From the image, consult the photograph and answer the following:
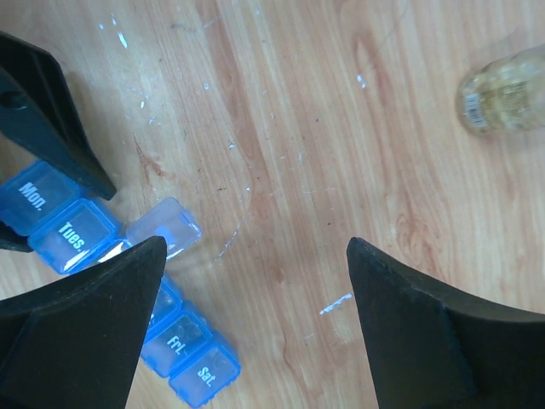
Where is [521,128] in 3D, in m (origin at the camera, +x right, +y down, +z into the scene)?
(0.158, -0.047, 0.206)

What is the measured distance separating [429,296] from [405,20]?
21.3 centimetres

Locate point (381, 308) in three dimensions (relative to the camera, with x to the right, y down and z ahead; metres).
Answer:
(0.036, 0.034, 0.107)

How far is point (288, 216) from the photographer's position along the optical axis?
0.225 meters

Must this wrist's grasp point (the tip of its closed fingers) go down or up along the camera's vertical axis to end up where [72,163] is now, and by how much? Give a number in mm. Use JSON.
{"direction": "up", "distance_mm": 38}

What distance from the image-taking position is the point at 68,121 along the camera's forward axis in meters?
0.174

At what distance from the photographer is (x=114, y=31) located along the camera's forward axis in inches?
7.60

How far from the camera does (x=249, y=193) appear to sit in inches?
8.60

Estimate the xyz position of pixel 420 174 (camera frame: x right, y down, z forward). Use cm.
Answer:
(10.9, -2.0, 23.9)

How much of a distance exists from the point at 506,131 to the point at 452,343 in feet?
0.682

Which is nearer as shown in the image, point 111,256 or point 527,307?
point 111,256

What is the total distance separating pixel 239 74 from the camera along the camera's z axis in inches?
8.22

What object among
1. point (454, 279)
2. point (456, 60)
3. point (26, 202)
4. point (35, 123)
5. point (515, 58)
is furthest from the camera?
point (454, 279)

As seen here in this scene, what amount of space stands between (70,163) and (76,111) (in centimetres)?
4.0

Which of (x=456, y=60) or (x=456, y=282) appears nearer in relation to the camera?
(x=456, y=60)

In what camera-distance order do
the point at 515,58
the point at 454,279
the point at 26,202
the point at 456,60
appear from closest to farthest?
1. the point at 26,202
2. the point at 515,58
3. the point at 456,60
4. the point at 454,279

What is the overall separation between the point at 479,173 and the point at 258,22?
193 millimetres

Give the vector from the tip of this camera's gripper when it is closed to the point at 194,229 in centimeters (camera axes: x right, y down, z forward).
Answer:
(-3.4, -0.5, 2.8)

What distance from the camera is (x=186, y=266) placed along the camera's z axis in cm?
21.6

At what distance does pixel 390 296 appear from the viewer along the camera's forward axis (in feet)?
0.324

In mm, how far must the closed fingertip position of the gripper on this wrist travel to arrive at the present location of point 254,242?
74

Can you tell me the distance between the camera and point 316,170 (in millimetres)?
225

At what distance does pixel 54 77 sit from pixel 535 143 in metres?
0.330

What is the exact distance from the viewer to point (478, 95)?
0.718ft

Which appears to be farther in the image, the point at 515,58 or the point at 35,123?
the point at 515,58

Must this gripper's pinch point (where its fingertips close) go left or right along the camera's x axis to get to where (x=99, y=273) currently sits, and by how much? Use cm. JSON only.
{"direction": "left", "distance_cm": 4.6}

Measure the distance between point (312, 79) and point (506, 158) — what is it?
0.164 m
